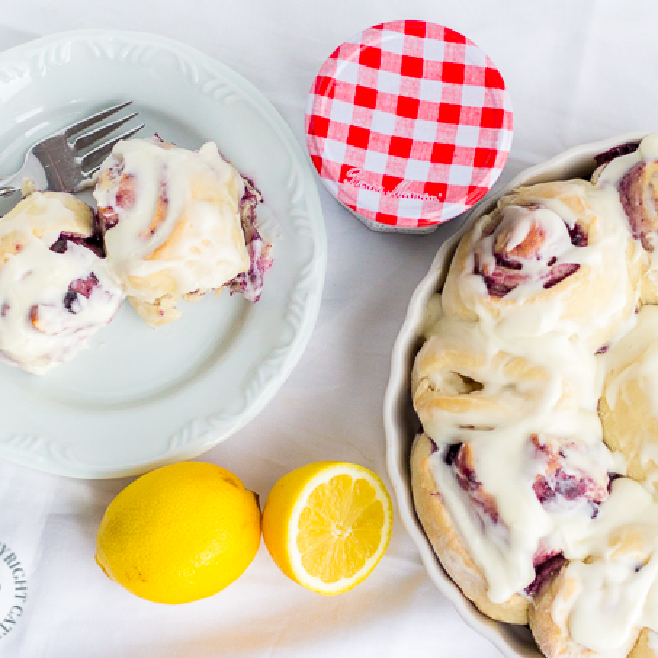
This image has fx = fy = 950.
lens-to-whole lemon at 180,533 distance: 15.9 inches
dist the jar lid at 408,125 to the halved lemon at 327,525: 6.9 inches
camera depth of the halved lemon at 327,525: 16.4 inches
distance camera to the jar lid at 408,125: 15.1 inches
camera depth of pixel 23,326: 15.9 inches
